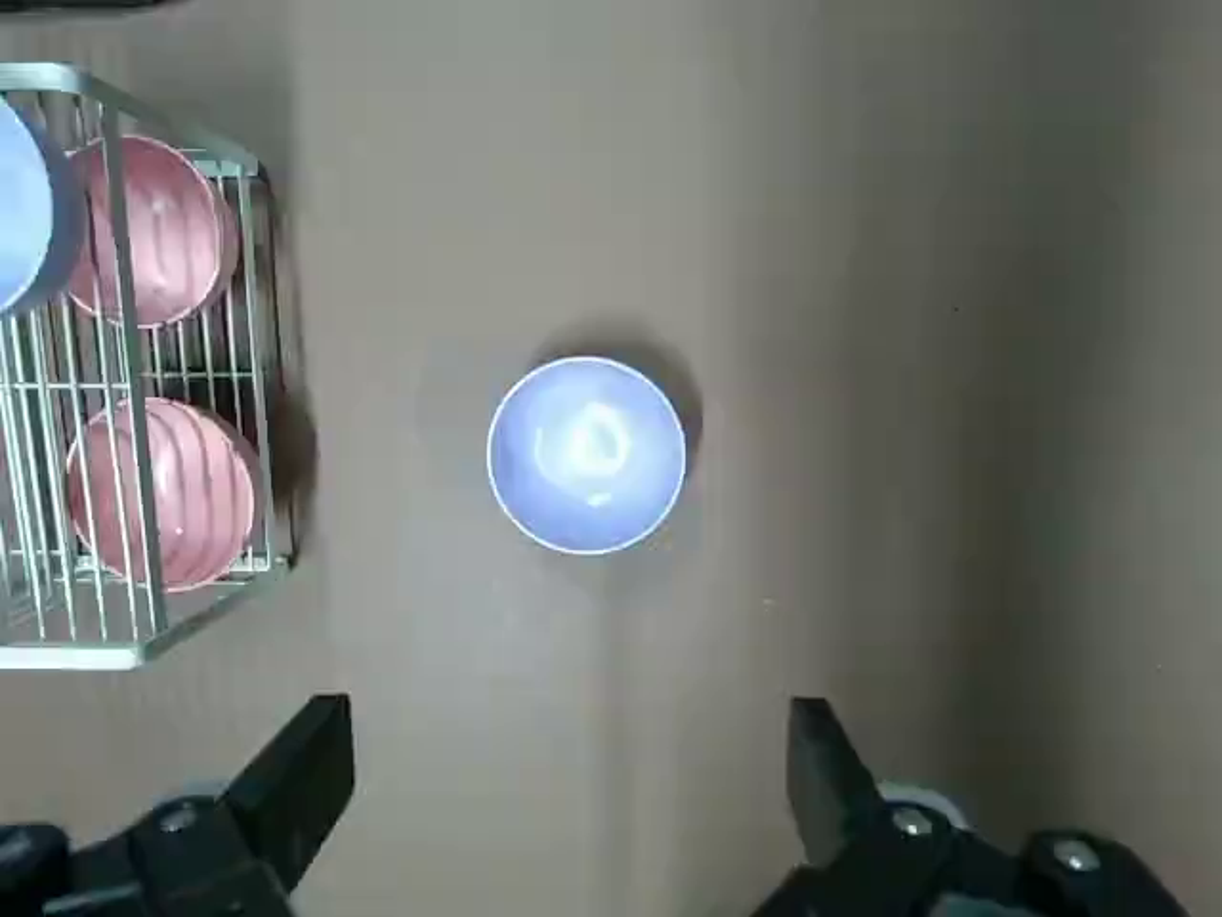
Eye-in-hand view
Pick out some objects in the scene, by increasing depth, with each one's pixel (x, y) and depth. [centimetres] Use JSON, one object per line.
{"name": "blue bowl", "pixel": [41, 195], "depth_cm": 34.5}
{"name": "pink bowl", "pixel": [184, 235], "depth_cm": 48.6}
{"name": "pink bowl", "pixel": [207, 497], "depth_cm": 51.2}
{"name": "blue bowl", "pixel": [587, 457], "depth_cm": 55.1}
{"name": "metal dish rack", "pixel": [62, 365], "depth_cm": 55.9}

